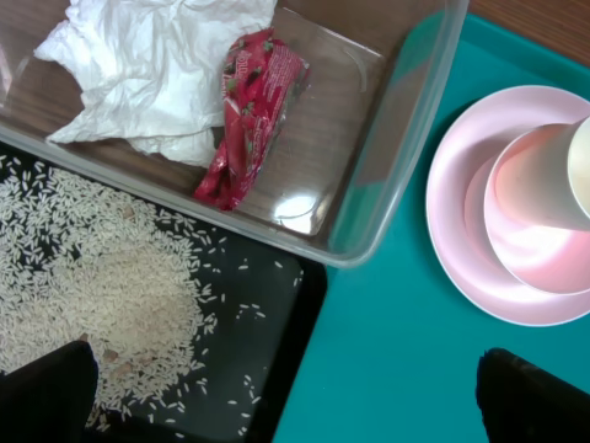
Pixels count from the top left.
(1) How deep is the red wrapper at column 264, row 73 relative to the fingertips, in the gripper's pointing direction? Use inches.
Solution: Around 8.1in.
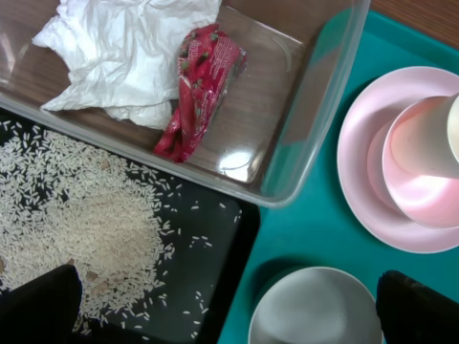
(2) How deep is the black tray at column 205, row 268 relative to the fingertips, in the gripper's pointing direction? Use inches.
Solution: Around 6.2in.
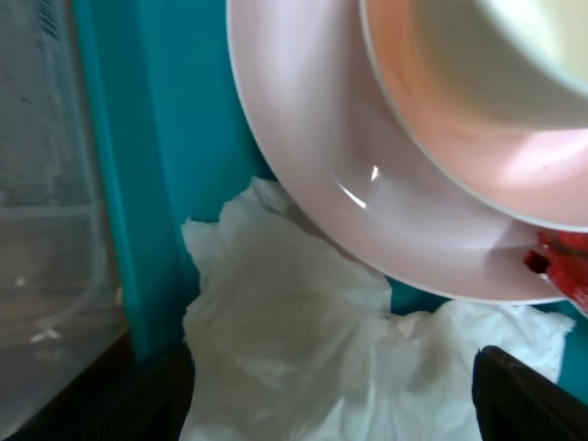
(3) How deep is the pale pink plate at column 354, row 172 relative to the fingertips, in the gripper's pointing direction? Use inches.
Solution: Around 2.5in.
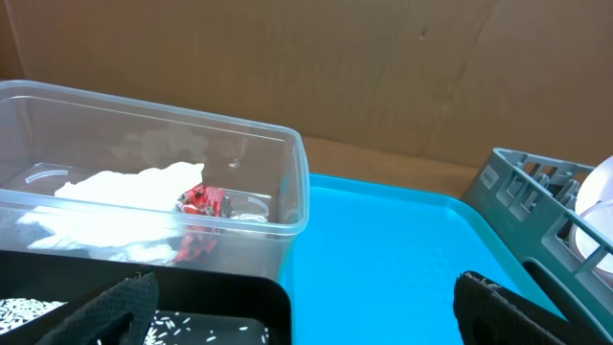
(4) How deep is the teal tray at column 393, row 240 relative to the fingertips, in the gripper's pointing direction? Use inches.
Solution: Around 9.7in.
